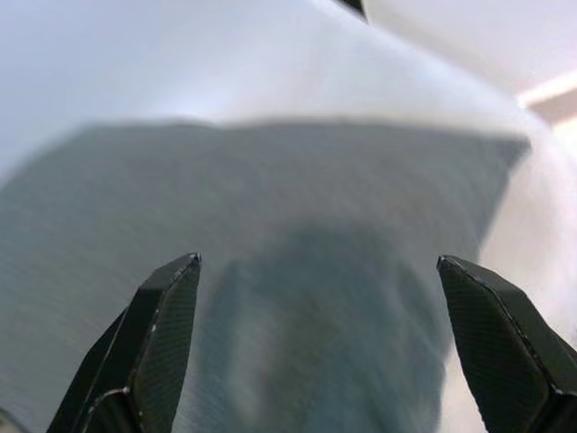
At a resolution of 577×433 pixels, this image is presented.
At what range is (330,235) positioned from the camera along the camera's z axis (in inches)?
8.02

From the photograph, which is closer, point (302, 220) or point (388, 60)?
point (302, 220)

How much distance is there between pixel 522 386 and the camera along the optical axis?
0.075 meters

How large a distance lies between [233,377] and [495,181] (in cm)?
17.5

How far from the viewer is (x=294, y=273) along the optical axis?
0.629 feet

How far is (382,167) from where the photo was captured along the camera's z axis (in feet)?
0.744

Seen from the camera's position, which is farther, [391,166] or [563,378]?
[391,166]

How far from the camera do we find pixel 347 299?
183 millimetres

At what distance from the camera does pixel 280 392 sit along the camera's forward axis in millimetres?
164

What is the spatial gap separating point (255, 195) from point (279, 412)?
0.110m

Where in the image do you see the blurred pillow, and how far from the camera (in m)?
(298, 299), 0.184 m

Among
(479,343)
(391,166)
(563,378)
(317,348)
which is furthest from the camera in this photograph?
(391,166)

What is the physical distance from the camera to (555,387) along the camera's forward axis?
0.216 feet

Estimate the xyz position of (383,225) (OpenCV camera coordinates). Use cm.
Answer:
(4.8, 0.5, 20.7)

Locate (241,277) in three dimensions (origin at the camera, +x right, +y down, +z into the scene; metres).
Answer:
(-0.022, 0.029, 0.193)

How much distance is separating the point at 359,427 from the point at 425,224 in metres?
0.104

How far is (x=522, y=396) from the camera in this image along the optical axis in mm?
75

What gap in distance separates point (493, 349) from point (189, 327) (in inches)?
2.69
